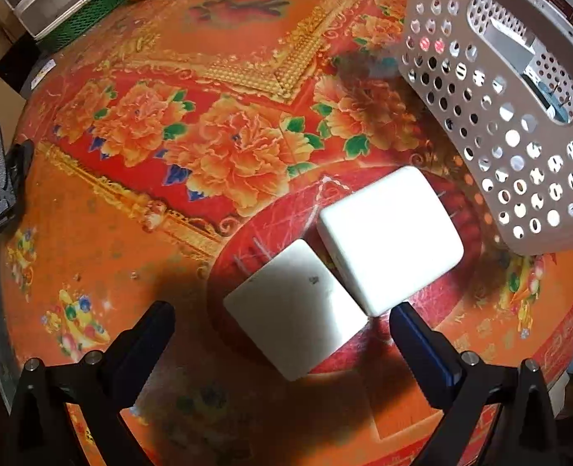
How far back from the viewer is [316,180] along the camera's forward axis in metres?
0.150

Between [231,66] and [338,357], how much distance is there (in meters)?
0.225

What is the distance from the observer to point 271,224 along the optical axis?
145mm

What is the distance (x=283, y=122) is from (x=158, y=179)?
9.3 cm

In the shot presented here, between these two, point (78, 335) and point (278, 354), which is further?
point (78, 335)

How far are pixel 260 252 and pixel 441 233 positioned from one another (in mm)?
94

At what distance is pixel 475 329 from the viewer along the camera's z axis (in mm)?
122

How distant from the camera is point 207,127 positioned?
0.538 ft

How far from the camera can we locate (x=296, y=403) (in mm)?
120

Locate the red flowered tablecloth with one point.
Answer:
[123,258]

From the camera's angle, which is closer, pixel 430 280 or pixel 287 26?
pixel 430 280

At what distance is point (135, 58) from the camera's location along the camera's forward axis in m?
0.196

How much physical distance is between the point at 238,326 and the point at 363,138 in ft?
0.454

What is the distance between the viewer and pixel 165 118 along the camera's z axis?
16.9 cm

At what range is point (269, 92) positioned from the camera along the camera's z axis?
0.169 metres

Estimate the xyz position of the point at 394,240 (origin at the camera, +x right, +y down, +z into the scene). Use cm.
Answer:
(4.6, 0.3, 10.2)

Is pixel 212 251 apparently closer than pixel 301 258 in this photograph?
No

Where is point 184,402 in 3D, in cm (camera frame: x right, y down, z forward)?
(-6.1, 10.3, 12.1)

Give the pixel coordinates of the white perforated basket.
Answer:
[510, 133]
